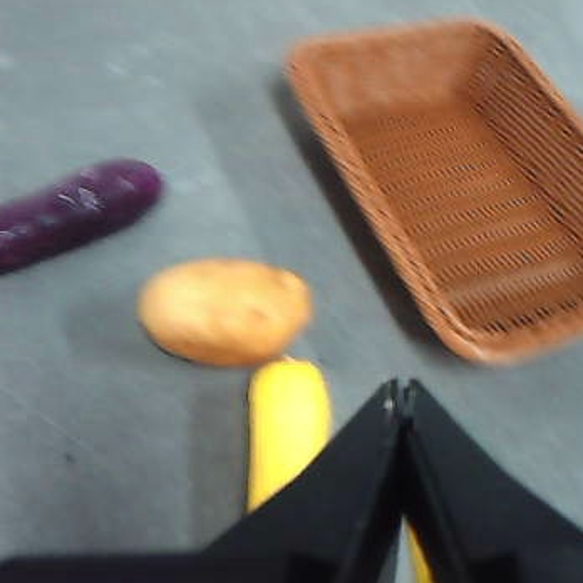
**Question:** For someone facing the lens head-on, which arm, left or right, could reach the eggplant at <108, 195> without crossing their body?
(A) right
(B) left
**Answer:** A

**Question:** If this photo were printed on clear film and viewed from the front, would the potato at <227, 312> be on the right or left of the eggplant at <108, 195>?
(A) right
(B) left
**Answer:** A

